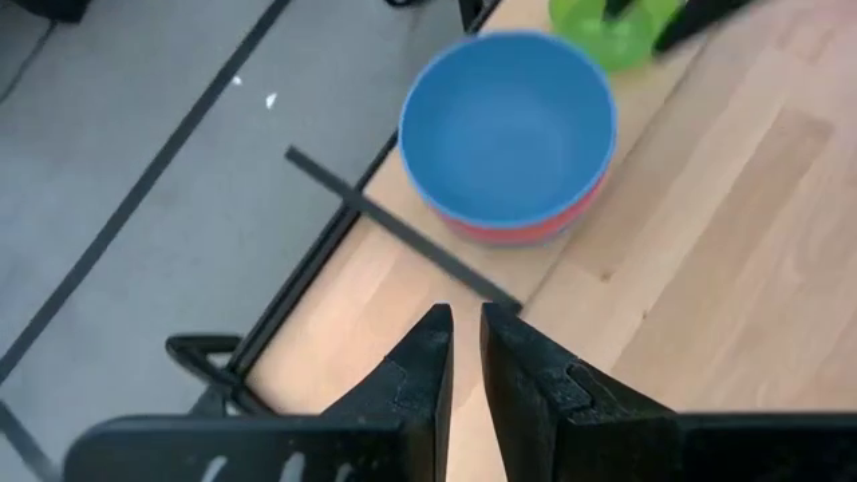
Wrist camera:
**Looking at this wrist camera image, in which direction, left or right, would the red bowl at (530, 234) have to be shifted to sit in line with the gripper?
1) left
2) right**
1) left

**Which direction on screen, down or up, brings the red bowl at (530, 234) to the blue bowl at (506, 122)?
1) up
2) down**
1) up

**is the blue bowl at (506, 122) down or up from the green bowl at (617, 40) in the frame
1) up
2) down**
2) down

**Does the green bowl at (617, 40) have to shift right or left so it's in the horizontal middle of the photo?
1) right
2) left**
2) left

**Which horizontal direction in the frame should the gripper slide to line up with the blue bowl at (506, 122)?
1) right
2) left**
1) right

